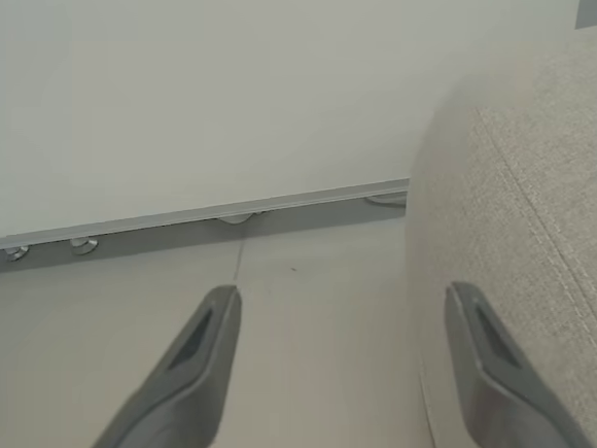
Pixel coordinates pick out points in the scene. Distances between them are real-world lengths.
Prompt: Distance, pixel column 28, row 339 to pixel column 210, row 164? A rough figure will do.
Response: 324 mm

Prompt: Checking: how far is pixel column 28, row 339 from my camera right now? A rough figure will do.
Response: 677 mm

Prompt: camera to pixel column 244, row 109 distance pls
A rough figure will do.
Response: 634 mm

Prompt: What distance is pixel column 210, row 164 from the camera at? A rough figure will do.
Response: 683 mm

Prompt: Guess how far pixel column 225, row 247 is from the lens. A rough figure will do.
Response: 742 mm

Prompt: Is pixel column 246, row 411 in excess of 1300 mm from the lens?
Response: No

